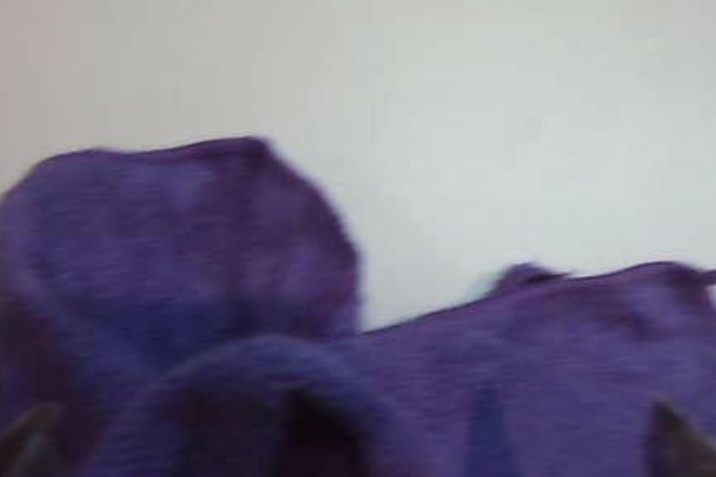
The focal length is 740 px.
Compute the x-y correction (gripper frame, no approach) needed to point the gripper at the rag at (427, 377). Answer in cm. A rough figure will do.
right 1 cm, then down 5 cm

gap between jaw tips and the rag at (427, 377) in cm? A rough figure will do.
approx. 7 cm

